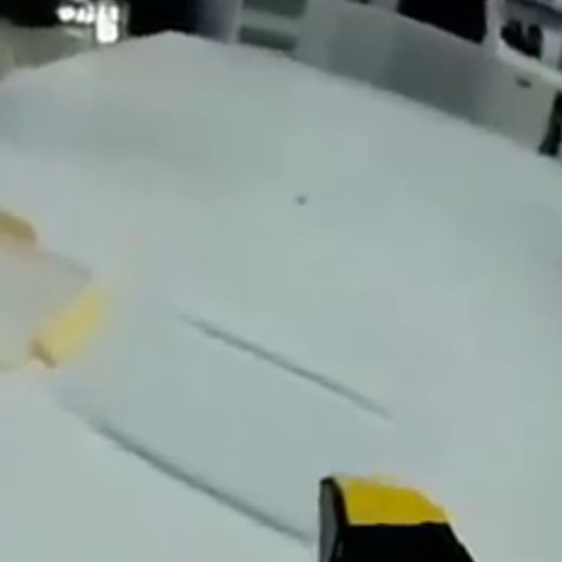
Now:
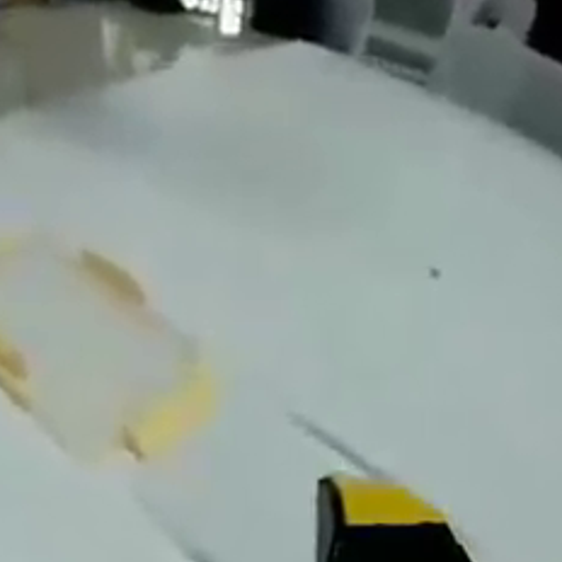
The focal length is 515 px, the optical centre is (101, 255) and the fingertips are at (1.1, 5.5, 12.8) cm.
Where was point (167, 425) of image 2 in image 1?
[73, 336]
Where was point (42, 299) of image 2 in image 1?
out of view
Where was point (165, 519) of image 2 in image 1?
[81, 408]
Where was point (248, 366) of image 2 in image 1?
[141, 285]
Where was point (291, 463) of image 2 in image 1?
[196, 357]
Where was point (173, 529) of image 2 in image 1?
[89, 415]
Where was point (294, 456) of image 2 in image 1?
[197, 351]
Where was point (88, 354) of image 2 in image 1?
out of view
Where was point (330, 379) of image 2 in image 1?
[221, 290]
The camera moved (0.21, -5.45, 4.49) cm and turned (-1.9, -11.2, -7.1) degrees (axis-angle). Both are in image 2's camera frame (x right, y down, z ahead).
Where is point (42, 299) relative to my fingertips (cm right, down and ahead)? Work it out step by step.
Same point in image 1: out of view, so can't triangulate
Depth by eye ≈ 35.7 cm
Right of the camera = (x − centre x) × depth ÷ focal length = (42 − 101) × 35.7 ÷ 515 = -4.1 cm
Down from the camera = (y − centre y) × depth ÷ focal length = (299 − 255) × 35.7 ÷ 515 = 3.1 cm
From the fingertips = (right, down, depth) − fingertips = (-4.1, 3.1, 35.7) − (1.1, 5.5, 12.8) = (-5.2, -2.4, 22.9) cm
Between the fingers? no
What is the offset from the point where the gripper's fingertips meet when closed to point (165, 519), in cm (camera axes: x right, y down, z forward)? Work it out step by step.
Same point in image 1: (81, 408)
Lens distortion: too large to triangulate
Depth by eye ≈ 23.2 cm
Right of the camera ≈ 3.2 cm
Down from the camera ≈ 13.2 cm
From the fingertips = (right, down, depth) − fingertips = (3.2, 13.2, 23.2) − (1.1, 5.5, 12.8) = (2.1, 7.7, 10.4) cm
Between the fingers? no
